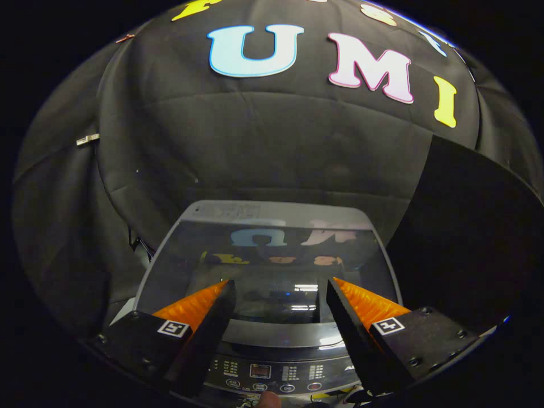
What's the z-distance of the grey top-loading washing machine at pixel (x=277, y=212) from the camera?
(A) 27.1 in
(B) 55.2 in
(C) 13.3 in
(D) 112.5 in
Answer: C
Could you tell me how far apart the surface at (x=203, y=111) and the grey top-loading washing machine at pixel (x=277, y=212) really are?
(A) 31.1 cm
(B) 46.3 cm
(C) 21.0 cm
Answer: B
